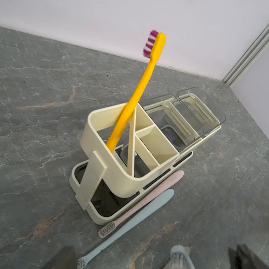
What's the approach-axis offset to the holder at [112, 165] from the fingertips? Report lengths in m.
approx. 0.079 meters

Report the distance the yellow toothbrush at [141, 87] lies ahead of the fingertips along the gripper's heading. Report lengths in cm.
approx. 14.3 centimeters

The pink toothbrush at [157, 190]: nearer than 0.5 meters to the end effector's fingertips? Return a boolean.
true

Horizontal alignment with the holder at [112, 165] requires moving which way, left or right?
left

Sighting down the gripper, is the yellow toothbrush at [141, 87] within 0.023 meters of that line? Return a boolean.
false

